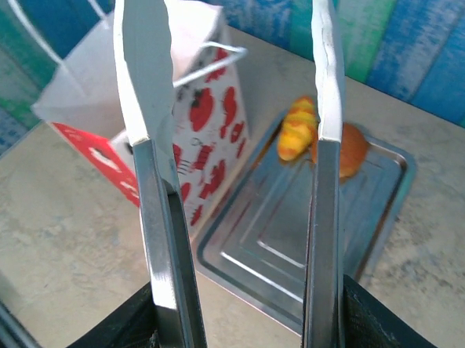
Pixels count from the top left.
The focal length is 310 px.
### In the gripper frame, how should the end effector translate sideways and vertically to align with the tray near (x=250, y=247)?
0.001 meters to the right, 0.240 meters down.

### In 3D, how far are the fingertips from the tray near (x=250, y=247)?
0.400 meters.

